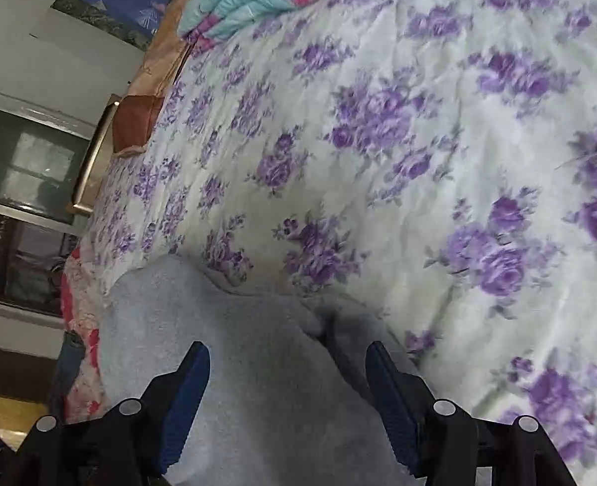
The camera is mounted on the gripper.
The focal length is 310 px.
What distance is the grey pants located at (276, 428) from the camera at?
approx. 5.1 in
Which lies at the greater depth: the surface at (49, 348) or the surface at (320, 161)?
the surface at (49, 348)
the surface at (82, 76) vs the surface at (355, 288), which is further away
the surface at (82, 76)
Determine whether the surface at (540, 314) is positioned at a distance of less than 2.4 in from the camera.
no
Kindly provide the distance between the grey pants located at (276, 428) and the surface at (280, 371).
approx. 1.2 in
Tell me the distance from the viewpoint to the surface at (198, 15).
approx. 15.7 in
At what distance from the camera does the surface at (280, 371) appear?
approx. 5.5 in
